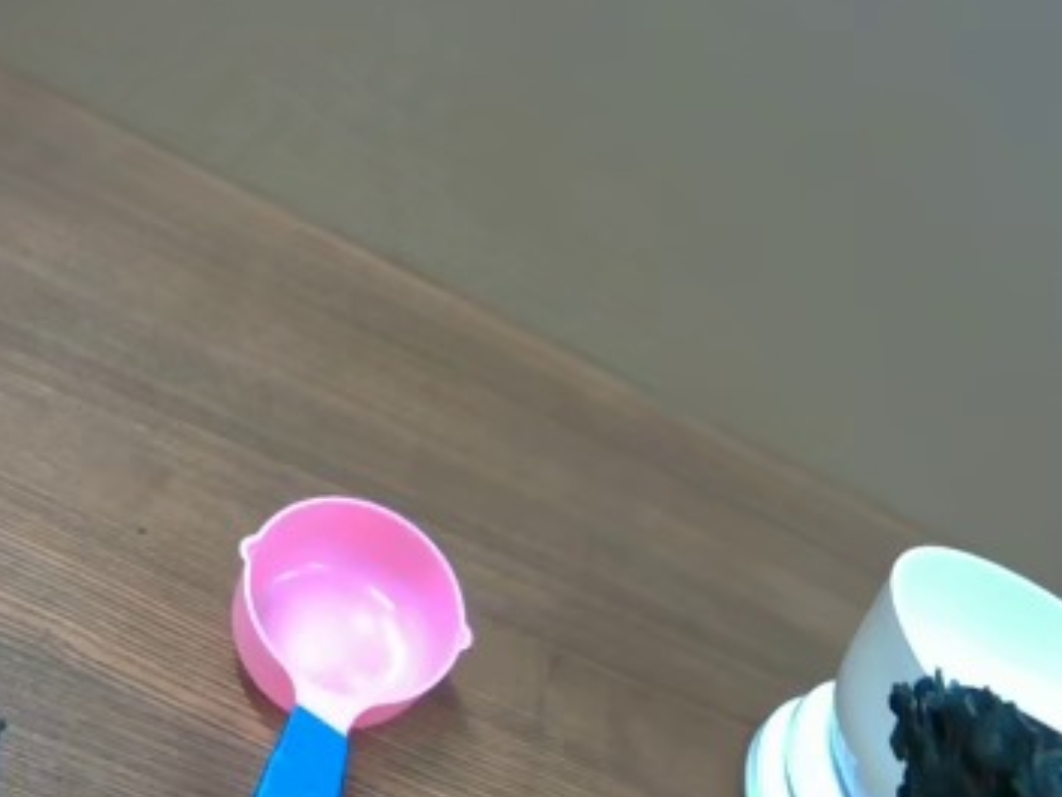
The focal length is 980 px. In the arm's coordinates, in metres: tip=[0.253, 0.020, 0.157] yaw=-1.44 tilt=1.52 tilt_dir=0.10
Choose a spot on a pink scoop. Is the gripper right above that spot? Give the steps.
Pink scoop: pixel (351, 611)
Where the gripper would land: below the image
Error right in the image ≈ 0.033 m
Error up in the image ≈ 0.186 m
Image right, in the arm's axes = (cos(yaw), sin(yaw)) = (cos(-1.44), sin(-1.44)) = (0.130, -0.991)
Image up, in the arm's axes = (-sin(yaw), cos(yaw)) = (0.991, 0.130)
Move = error right × image right + error up × image up = 0.033 × (0.130, -0.991) + 0.186 × (0.991, 0.130) = (0.189, -0.009) m
Goal = tip + move = (0.253, 0.020) + (0.189, -0.009) = (0.442, 0.011) m
Length of the move = √(0.189² + (-0.009)²) = 0.189 m
Lined up (within 0.02 m)? 0.189 ≥ 0.02, so no
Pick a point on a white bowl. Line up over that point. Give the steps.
White bowl: pixel (966, 623)
Where the gripper would land: below the image
Error right in the image ≈ 0.264 m
Error up in the image ≈ 0.223 m
Image right, in the arm's axes = (cos(yaw), sin(yaw)) = (cos(-1.44), sin(-1.44)) = (0.130, -0.991)
Image up, in the arm's axes = (-sin(yaw), cos(yaw)) = (0.991, 0.130)
Move = error right × image right + error up × image up = 0.264 × (0.130, -0.991) + 0.223 × (0.991, 0.130) = (0.255, -0.233) m
Goal = tip + move = (0.253, 0.020) + (0.255, -0.233) = (0.508, -0.213) m
Length of the move = √(0.255² + (-0.233)²) = 0.345 m
Already lined up (within 0.02 m)? 0.345 ≥ 0.02, so no
